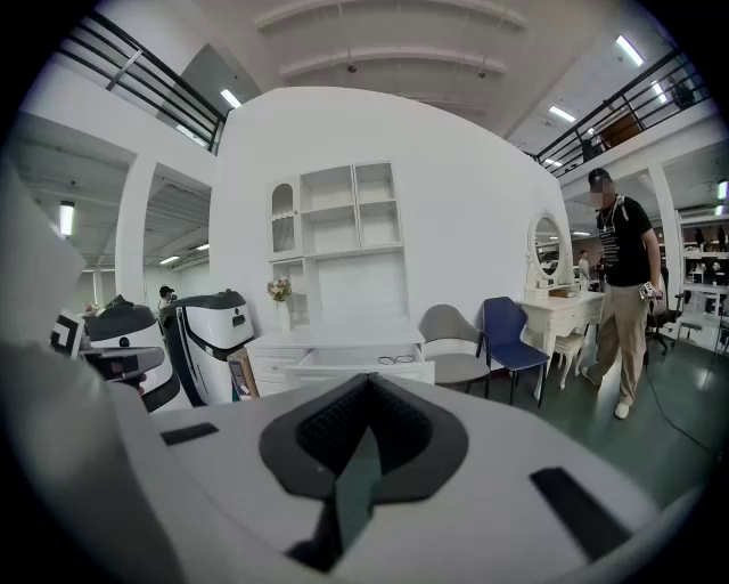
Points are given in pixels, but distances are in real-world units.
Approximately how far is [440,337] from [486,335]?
1.220 ft

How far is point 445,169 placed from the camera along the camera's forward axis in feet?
4.099

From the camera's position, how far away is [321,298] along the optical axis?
1.420 meters

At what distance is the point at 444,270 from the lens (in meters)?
1.338

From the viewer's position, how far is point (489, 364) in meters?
0.988

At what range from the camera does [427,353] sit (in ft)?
4.524

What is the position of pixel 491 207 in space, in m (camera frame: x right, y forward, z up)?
(1.097, 1.260, 0.760)

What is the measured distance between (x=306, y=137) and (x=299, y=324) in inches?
67.22

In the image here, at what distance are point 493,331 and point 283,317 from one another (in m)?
1.620

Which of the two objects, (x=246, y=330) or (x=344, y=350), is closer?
(x=344, y=350)

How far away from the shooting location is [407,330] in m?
0.948

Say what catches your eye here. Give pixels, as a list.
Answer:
- standing person (621, 299)
- drawer (359, 363)

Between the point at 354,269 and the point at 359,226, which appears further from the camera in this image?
the point at 354,269

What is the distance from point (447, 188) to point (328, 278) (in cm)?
126.8

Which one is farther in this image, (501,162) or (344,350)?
(501,162)

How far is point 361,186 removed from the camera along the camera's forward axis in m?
1.314

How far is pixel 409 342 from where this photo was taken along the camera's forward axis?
773 millimetres

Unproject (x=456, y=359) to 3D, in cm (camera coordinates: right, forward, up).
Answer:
(63.8, 113.4, -49.4)
